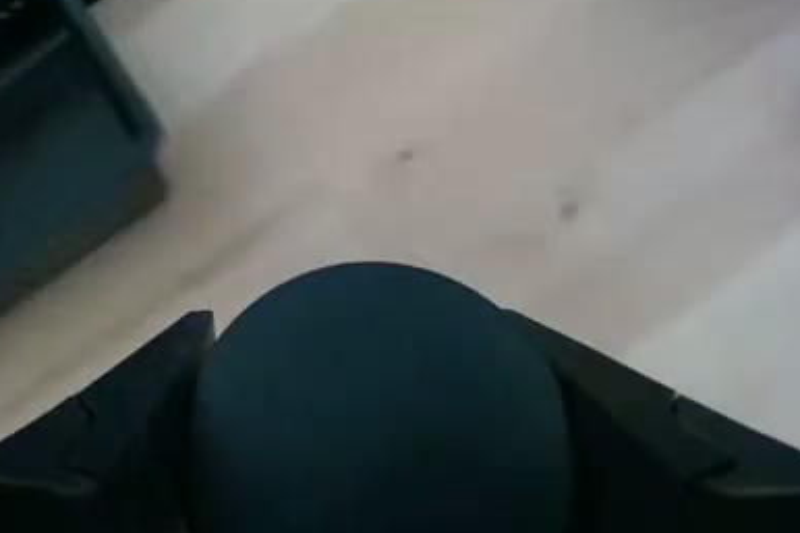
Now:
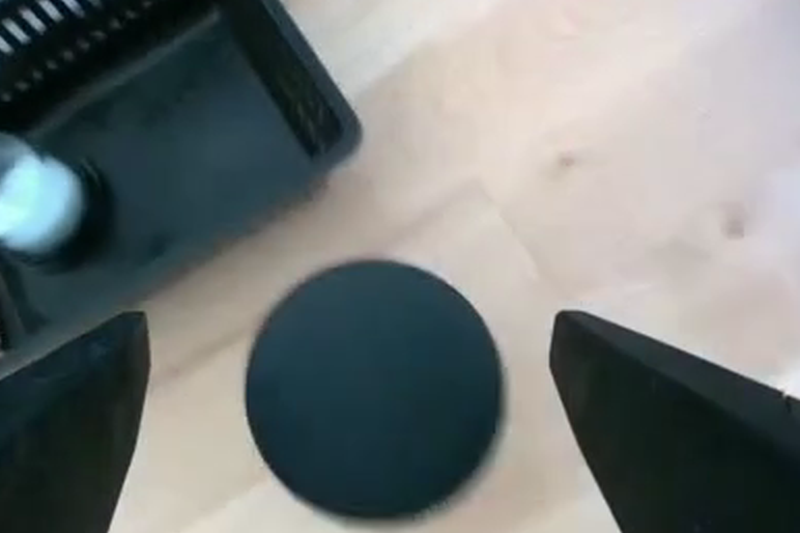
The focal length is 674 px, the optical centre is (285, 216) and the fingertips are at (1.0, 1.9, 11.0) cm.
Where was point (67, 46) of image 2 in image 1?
out of view
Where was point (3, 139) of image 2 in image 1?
out of view
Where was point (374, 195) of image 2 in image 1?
[219, 202]
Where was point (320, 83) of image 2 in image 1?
[125, 92]
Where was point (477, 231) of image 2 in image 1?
[319, 229]
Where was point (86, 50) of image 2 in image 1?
out of view
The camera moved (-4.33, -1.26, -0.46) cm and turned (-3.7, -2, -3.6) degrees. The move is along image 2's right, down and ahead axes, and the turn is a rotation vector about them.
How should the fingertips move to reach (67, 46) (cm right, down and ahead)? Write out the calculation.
Match in image 1: out of view, so can't triangulate
Depth ≈ 23.7 cm
Right of the camera = (x − centre x) × depth / focal length = (67 − 285) × 23.7 / 674 = -7.7 cm
Down from the camera = (y − centre y) × depth / focal length = (46 − 216) × 23.7 / 674 = -6.0 cm
Offset = (right, down, depth) − fingertips = (-7.7, -6.0, 23.7) − (1.0, 1.9, 11.0) = (-8.7, -7.9, 12.7) cm
Would the fingertips close on that exact spot? no
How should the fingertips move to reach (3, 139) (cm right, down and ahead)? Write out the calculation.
Match in image 1: out of view, so can't triangulate
Depth ≈ 19.8 cm
Right of the camera = (x − centre x) × depth / focal length = (3 − 285) × 19.8 / 674 = -8.3 cm
Down from the camera = (y − centre y) × depth / focal length = (139 − 216) × 19.8 / 674 = -2.3 cm
Offset = (right, down, depth) − fingertips = (-8.3, -2.3, 19.8) − (1.0, 1.9, 11.0) = (-9.3, -4.2, 8.8) cm
Would the fingertips close on that exact spot? no
